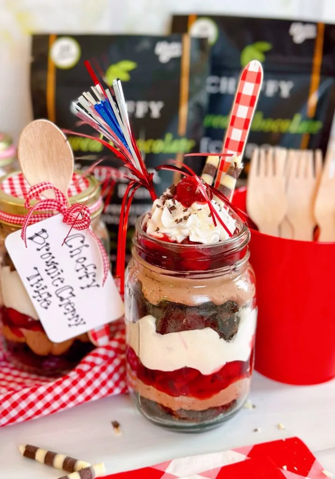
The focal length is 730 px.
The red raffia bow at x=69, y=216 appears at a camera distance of 476 mm.
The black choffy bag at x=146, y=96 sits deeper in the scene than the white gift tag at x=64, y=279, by 90 mm.
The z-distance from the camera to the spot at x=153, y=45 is 581 mm.
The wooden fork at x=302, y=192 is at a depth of 558 mm.
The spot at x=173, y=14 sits 604 mm from the camera.
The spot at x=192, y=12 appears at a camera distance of 605 mm.
